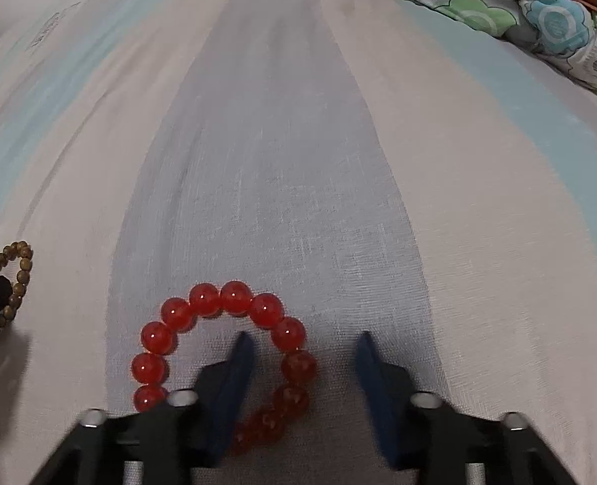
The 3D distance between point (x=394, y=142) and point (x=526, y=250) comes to 10.2 centimeters.
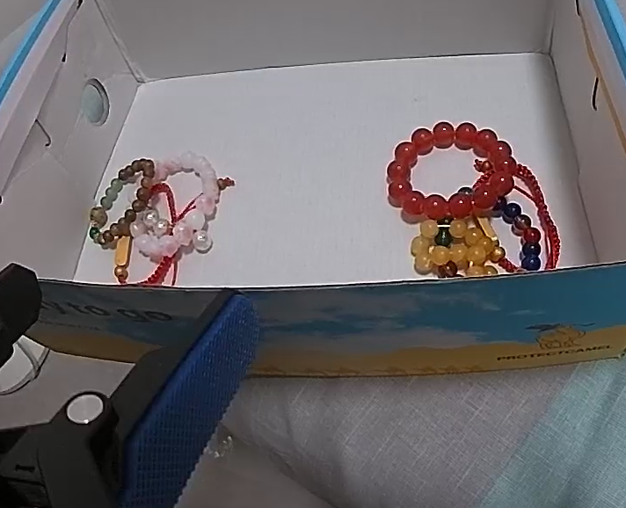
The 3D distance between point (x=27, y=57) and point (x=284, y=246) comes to 19.7 centimeters.
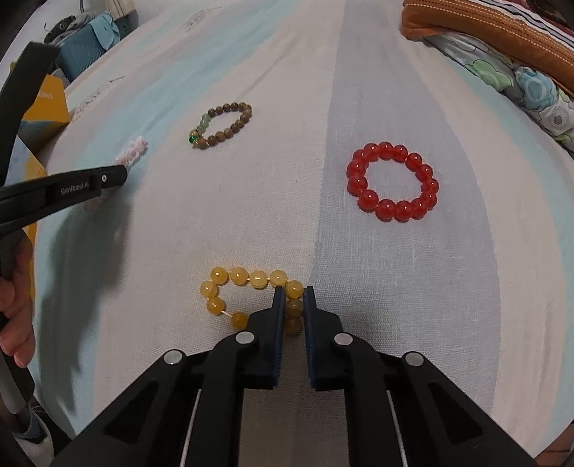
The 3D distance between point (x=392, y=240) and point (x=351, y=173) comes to 5.6 centimeters.
